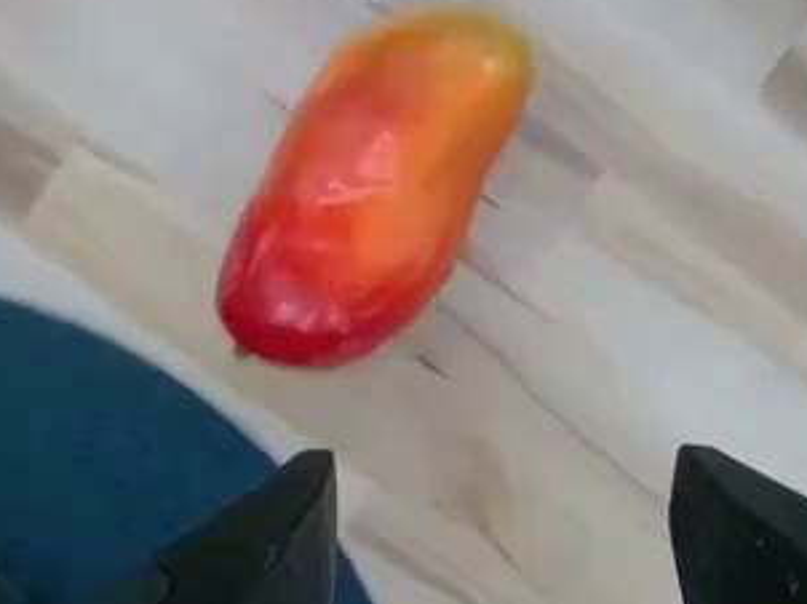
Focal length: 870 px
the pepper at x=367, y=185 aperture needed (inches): 2.4
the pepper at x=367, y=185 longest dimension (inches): 4.4
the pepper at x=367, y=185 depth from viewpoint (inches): 9.2
